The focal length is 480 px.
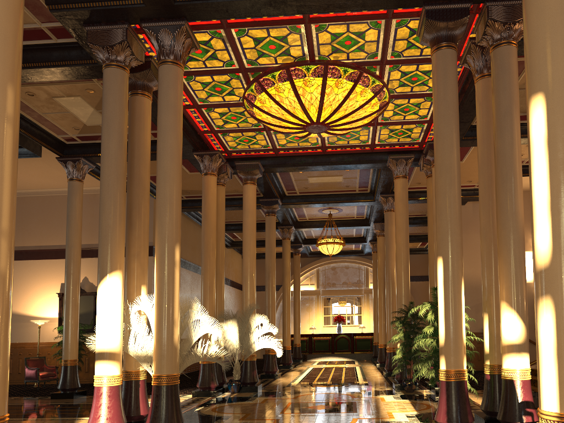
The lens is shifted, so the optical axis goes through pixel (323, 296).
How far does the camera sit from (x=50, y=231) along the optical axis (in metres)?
15.6

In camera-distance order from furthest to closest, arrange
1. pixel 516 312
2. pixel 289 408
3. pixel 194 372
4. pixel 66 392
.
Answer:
1. pixel 194 372
2. pixel 66 392
3. pixel 289 408
4. pixel 516 312

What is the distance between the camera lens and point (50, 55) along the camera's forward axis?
7847mm

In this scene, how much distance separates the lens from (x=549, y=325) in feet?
9.86

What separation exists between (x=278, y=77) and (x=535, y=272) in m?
6.96

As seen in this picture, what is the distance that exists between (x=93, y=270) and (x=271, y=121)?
8.83 meters

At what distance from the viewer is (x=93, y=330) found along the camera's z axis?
15.1 metres

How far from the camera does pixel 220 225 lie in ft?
40.8

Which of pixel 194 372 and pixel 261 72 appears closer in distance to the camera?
pixel 261 72

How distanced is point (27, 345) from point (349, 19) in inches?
549

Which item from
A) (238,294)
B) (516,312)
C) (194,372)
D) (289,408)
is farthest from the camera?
(238,294)

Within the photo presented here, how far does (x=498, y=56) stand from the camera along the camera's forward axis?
6620mm

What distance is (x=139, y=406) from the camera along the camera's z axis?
737cm

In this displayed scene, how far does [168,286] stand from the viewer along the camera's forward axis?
6.63 metres

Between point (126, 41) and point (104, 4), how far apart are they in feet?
1.62

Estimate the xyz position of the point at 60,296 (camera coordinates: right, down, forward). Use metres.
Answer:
(-8.27, -0.01, 15.26)

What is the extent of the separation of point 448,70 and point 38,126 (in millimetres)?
9079

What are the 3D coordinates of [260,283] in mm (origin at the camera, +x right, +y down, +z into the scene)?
(-3590, -809, 28813)

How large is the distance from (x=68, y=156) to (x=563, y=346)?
12.4m

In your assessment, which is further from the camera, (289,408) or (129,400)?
(289,408)

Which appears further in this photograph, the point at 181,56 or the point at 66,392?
the point at 66,392

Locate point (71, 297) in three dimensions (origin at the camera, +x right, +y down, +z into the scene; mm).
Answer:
(-6054, 21, 11671)

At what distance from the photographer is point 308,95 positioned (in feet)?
28.8
